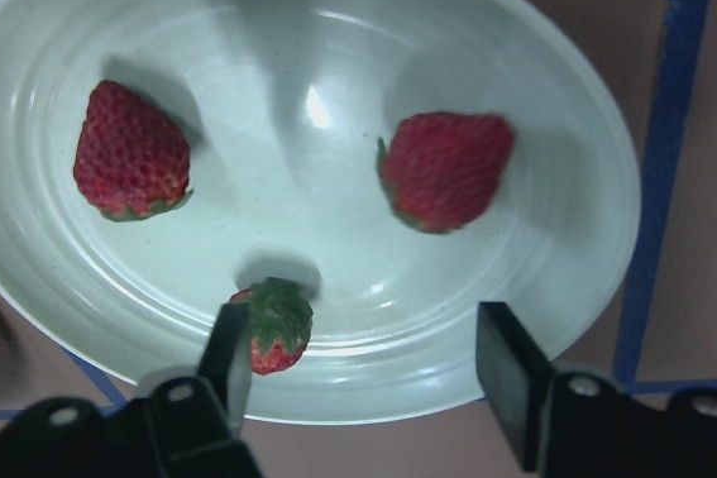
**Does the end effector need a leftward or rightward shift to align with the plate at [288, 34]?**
Left.

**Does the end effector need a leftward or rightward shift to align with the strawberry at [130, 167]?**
Left.

